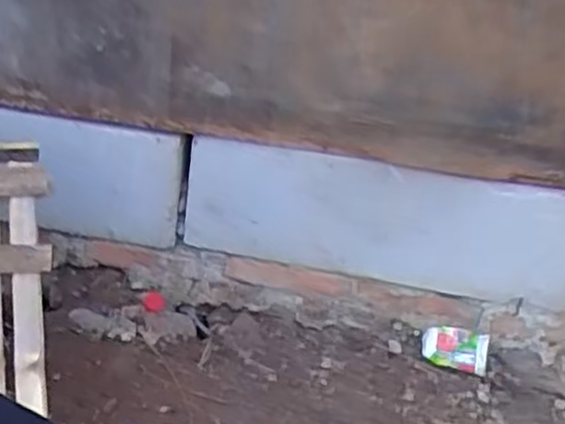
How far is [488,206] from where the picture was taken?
1.05m

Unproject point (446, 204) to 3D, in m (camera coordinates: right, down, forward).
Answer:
(0.238, -0.011, 1.063)

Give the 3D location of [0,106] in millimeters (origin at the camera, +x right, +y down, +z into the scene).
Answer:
(-412, -154, 1058)

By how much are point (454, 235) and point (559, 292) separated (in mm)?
186

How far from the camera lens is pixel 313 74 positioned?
1.01m

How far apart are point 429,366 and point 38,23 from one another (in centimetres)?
74.6

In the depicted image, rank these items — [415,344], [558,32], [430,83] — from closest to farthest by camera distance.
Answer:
[558,32] → [430,83] → [415,344]

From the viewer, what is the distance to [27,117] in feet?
3.49

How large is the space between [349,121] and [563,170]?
0.30 metres

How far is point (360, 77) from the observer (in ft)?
3.37

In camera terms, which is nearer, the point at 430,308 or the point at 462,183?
the point at 462,183

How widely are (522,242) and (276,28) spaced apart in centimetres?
47.5

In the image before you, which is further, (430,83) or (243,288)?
(243,288)

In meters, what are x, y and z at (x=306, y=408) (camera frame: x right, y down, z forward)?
(0.033, 0.275, 1.020)

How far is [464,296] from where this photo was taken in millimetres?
1145

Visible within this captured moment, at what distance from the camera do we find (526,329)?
114.5 cm

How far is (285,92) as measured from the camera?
1.01 meters

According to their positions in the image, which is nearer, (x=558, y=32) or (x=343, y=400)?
(x=558, y=32)

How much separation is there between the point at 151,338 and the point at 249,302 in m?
0.17

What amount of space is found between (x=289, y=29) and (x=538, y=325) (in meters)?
0.59

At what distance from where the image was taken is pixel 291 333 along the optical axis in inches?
44.88

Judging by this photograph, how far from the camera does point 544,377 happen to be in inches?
43.87

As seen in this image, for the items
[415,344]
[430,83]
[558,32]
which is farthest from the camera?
[415,344]
